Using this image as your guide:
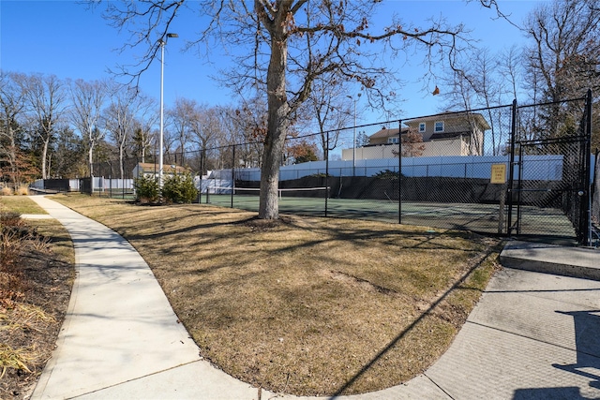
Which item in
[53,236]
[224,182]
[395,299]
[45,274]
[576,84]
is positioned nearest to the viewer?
[395,299]

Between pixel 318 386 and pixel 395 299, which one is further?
pixel 395 299

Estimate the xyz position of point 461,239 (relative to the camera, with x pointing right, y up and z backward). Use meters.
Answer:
(3.37, -0.82, -6.63)

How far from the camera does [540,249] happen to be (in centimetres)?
579

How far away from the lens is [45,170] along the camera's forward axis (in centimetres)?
4969

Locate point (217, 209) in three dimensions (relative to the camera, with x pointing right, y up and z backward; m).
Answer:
(-3.07, -0.35, -11.78)

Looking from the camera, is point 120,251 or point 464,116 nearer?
point 120,251

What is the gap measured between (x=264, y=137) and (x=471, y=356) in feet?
22.5

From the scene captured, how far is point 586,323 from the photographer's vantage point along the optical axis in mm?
3438

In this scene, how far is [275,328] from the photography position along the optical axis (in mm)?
3262

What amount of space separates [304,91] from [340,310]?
5974mm

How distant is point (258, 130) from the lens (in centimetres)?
846

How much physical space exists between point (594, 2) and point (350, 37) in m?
11.4

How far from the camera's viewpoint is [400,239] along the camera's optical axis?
6590 millimetres

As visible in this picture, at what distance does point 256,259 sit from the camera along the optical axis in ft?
17.6

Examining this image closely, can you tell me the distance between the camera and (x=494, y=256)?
18.7 feet

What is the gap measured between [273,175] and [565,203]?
389 inches

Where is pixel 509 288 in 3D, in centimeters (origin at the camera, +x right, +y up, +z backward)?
(296, -125, -450)

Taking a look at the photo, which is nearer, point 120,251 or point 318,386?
point 318,386

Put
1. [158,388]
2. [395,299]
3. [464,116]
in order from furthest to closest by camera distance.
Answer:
1. [464,116]
2. [395,299]
3. [158,388]

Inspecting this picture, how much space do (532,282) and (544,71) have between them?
22.0m

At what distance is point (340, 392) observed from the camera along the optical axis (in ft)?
7.85

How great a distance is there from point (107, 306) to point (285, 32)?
666 cm
